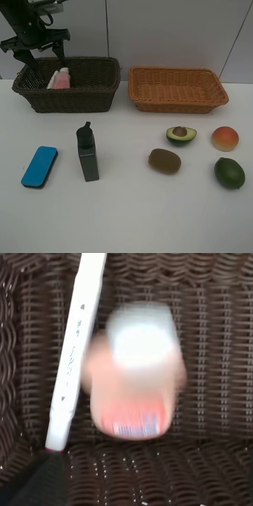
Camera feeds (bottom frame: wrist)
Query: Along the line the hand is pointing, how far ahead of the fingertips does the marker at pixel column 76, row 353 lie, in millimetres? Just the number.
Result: 112
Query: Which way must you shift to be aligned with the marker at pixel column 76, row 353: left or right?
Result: left
